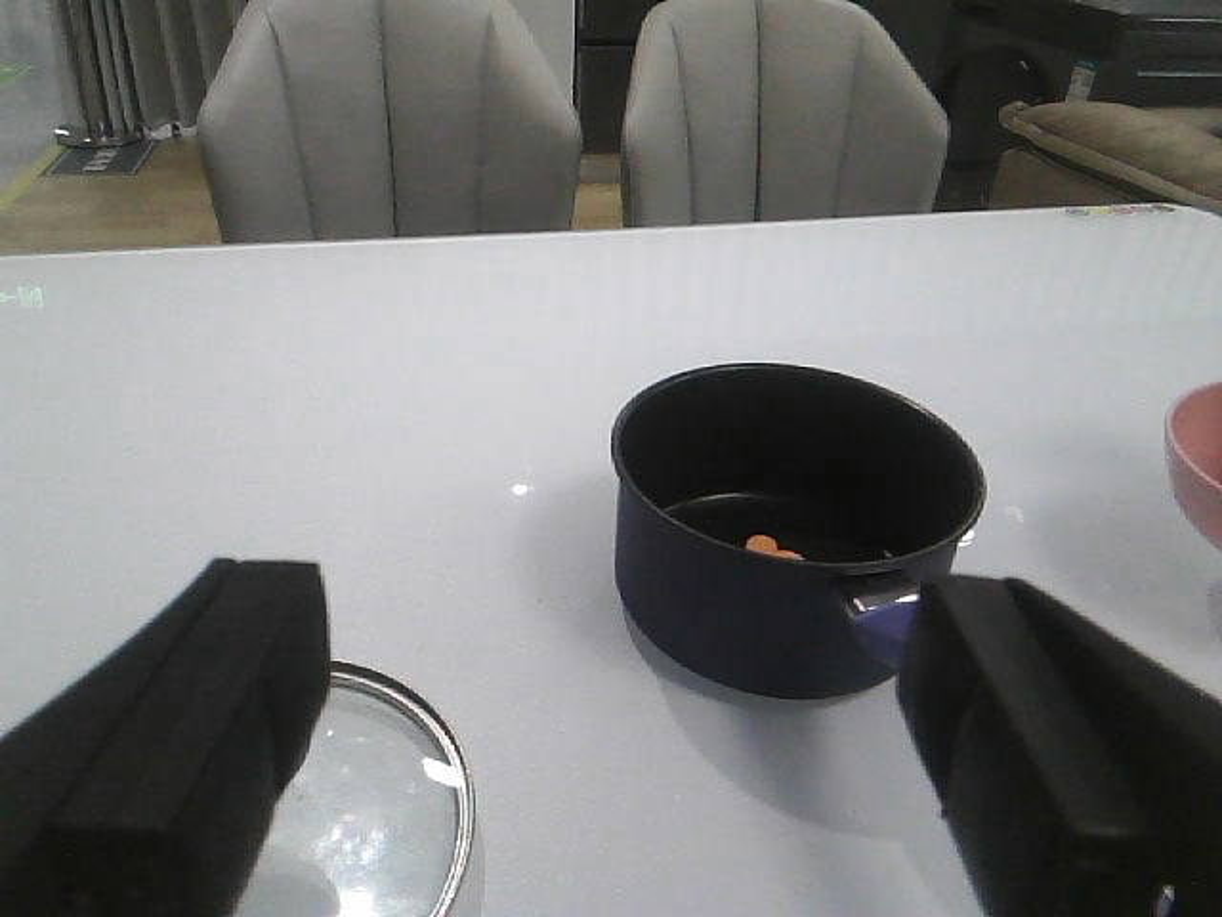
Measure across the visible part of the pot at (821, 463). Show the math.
Actual size ≈ 16.9 cm
Edges: (695, 671), (843, 375)
Size in pixels = √((843 - 695)² + (671 - 375)²) = 331 px
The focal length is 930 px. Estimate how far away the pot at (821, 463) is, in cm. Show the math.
Depth = focal length × actual size / size in pixels = 930 × 16.9 / 331 = 47.5 cm
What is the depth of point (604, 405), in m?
0.635
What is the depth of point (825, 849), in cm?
35.8
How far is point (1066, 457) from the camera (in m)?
0.600
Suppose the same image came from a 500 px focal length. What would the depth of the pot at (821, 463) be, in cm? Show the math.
Depth = focal length × actual size / size in pixels = 500 × 16.9 / 331 = 25.5 cm
